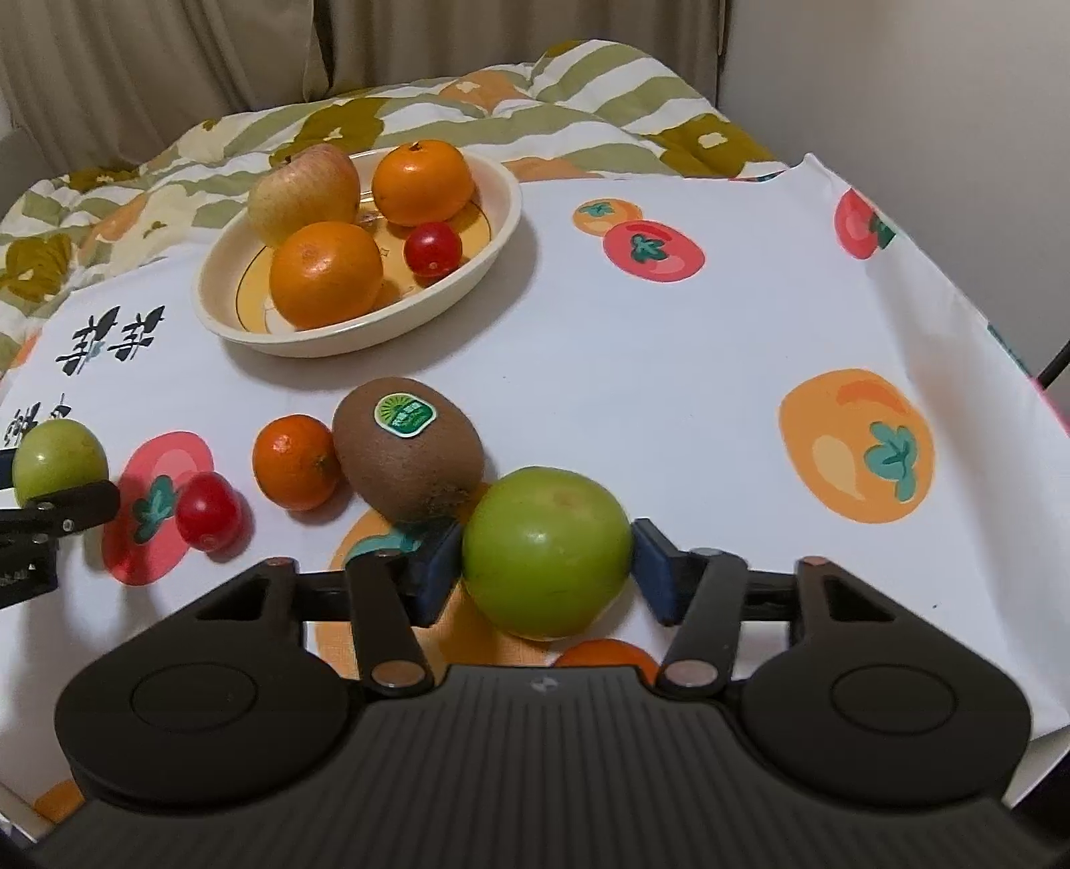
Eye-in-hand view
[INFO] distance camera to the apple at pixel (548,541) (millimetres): 117
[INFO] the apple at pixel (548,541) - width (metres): 0.043
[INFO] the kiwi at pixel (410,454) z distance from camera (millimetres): 158
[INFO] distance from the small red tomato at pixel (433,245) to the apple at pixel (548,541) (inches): 7.0
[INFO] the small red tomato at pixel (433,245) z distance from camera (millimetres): 240
